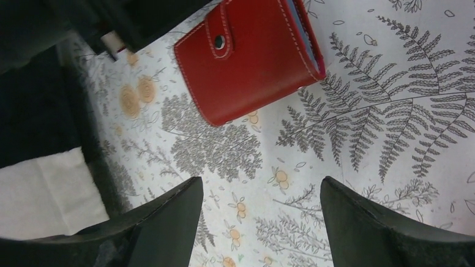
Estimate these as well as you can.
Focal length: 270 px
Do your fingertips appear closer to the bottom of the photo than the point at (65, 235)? No.
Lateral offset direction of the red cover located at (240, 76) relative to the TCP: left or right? Left.
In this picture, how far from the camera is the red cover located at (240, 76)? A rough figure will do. The depth is 19 centimetres.
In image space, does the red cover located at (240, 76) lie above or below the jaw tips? The red cover located at (240, 76) appears above the jaw tips in the 2D image.
